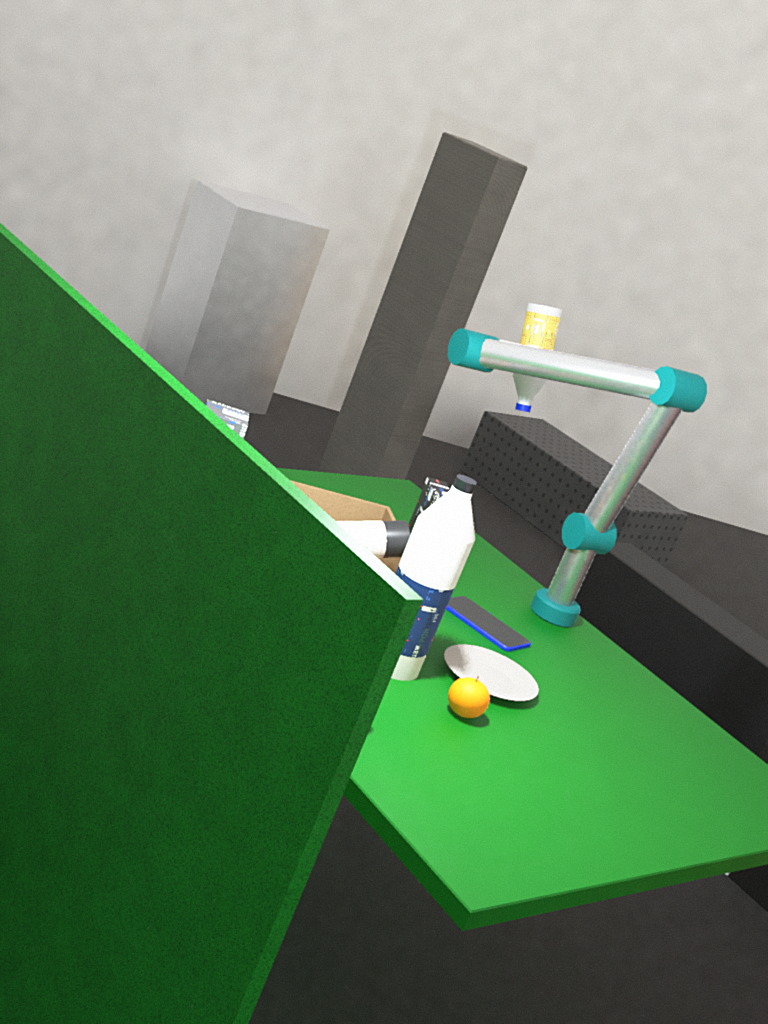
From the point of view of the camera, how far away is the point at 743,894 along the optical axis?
10.038 ft

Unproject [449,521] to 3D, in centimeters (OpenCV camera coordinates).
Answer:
(9.2, 1.3, 185.4)

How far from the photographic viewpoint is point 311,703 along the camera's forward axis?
4.018 feet

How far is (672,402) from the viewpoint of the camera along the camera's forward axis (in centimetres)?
216.1

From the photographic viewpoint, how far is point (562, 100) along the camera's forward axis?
516.5 cm

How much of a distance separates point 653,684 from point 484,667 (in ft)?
1.200

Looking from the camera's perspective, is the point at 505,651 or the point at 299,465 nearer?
the point at 505,651

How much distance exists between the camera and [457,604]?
225.2 centimetres

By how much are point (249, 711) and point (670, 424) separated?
3.744ft

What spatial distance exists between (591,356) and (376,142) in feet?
4.311

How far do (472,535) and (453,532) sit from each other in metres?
0.037

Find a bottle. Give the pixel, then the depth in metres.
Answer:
(435, 568), 1.866 metres

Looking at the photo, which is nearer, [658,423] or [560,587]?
[658,423]

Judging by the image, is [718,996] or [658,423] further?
[718,996]

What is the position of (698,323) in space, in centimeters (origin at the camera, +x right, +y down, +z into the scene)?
(135.6, -81.3, 567.5)

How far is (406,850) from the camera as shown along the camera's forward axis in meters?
1.555

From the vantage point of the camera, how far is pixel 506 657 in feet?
6.900

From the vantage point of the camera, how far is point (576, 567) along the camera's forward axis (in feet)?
7.629
